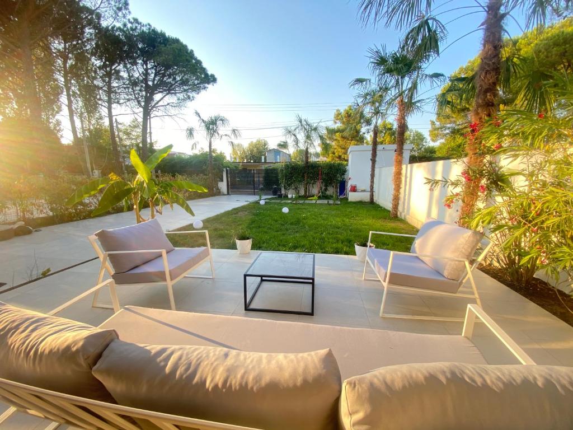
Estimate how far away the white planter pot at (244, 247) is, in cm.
412.9
